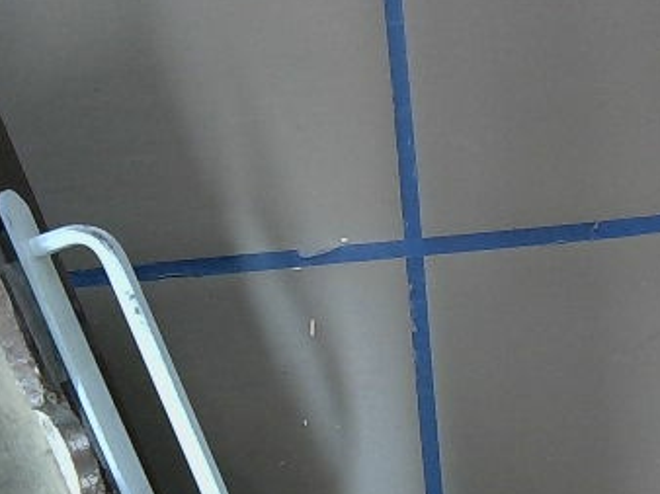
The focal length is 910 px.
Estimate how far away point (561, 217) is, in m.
0.494
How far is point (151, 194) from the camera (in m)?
0.499
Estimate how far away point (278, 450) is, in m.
0.513
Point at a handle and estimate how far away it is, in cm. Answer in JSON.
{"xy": [36, 245], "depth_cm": 34.7}
